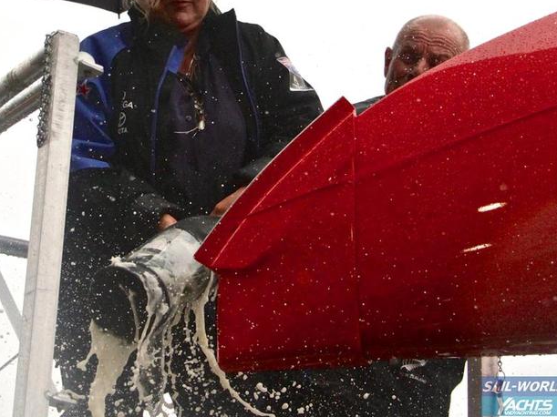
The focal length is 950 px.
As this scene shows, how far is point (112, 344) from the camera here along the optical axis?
4.81ft

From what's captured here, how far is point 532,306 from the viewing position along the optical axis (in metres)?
1.00

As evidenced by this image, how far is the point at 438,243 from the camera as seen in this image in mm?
1015

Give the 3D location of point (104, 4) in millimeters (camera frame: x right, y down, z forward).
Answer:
(-430, -507, 2316)

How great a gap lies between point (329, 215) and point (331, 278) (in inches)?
2.8

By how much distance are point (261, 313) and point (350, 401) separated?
2.28 feet

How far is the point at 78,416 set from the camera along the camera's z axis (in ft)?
5.63

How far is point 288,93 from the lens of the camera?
5.92 feet

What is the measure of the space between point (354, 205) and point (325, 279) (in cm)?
9

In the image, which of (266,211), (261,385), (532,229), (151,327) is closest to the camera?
(532,229)

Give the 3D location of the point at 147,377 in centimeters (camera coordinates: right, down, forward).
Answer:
(-22, 29, 161)

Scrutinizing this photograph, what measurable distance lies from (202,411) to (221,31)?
72 cm

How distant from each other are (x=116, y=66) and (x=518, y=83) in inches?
38.4

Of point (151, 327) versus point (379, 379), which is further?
point (379, 379)

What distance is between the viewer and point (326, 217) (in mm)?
1094

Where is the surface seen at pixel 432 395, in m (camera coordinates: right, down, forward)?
(0.30, 0.37, 1.89)

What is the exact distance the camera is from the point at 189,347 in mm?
1641

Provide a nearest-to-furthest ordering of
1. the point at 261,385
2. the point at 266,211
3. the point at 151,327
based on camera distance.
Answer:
the point at 266,211, the point at 151,327, the point at 261,385

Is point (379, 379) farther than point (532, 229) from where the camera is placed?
Yes

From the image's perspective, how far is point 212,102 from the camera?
1.78 meters

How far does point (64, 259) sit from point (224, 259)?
2.11 feet

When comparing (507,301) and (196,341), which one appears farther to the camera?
(196,341)

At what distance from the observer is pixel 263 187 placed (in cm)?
117
